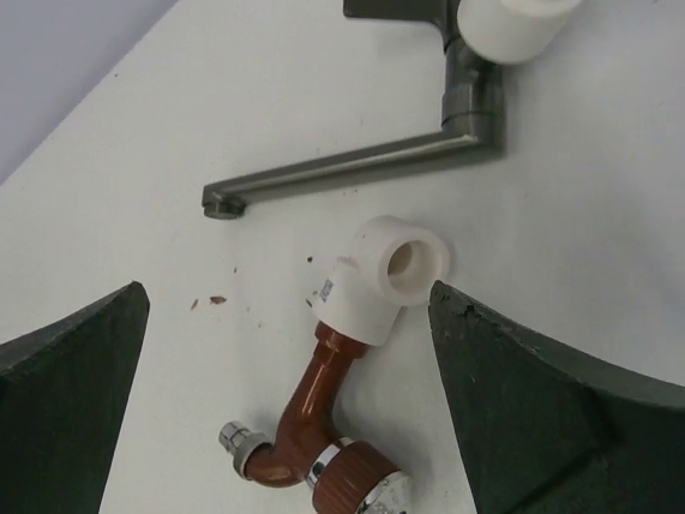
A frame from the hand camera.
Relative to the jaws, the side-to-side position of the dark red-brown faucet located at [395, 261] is 4.6 centimeters right.
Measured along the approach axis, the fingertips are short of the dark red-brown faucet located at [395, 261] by 4.4 centimeters.
